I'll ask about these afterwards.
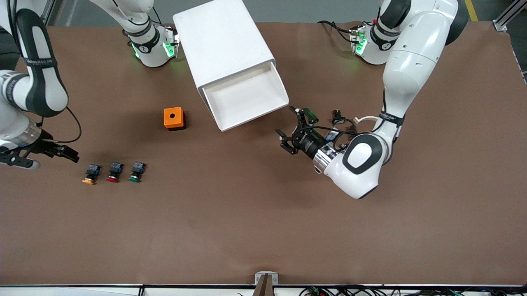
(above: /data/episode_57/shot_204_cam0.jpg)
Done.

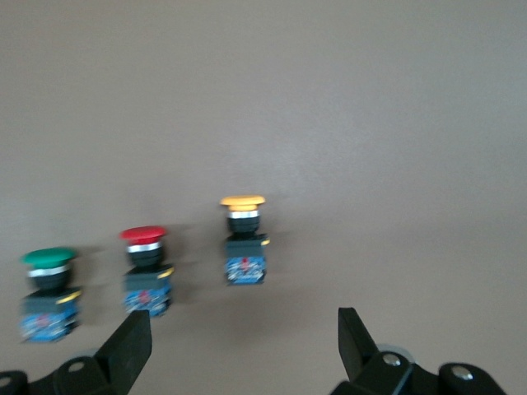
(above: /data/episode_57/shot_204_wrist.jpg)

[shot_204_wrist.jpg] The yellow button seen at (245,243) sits 288 mm from the camera.
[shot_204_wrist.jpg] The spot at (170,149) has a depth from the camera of 306 mm.
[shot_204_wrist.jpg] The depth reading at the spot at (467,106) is 312 mm.
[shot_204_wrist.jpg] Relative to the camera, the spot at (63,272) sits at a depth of 291 mm.
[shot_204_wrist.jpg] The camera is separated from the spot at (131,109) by 304 mm.
